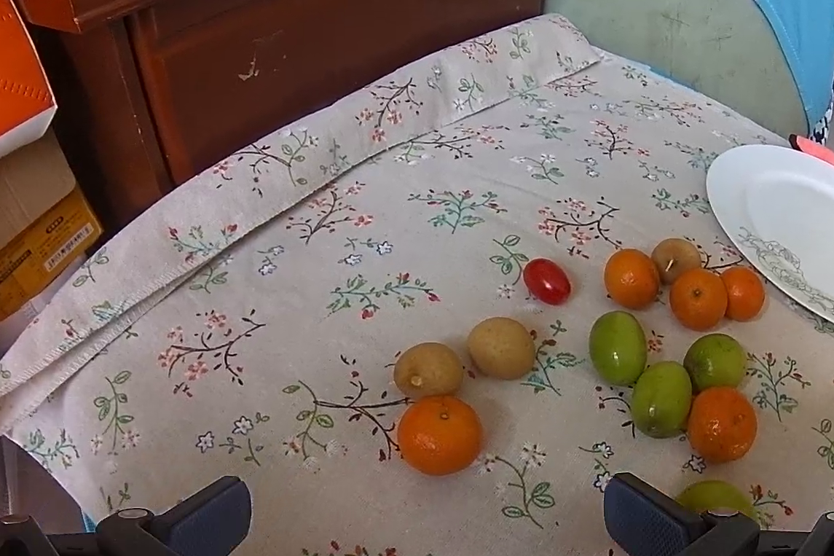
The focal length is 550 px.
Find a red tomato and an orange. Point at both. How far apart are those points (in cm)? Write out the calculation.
Red tomato: at (547, 281), depth ~ 27.4 cm
Orange: at (438, 432), depth ~ 21.1 cm
Difference in the image plane ~ 8.8 cm
Depth difference = 27.4 - 21.1 = 6.3 cm
Distance = sqrt(difference in the image plane**2 + depth difference**2) = sqrt(8.8**2 + 6.3**2) = 10.8 cm
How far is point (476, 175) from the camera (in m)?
0.35
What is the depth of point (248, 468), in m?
0.22
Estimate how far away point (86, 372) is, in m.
0.25
